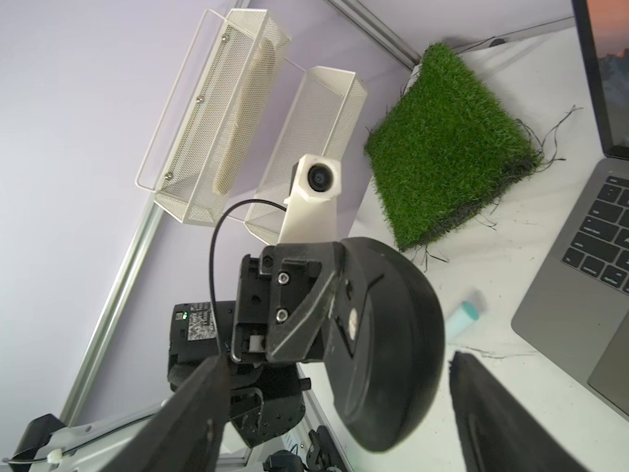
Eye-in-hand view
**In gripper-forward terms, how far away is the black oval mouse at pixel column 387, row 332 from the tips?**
0.008 m

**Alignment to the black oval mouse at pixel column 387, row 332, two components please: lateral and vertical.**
right 0.016 m; up 0.007 m

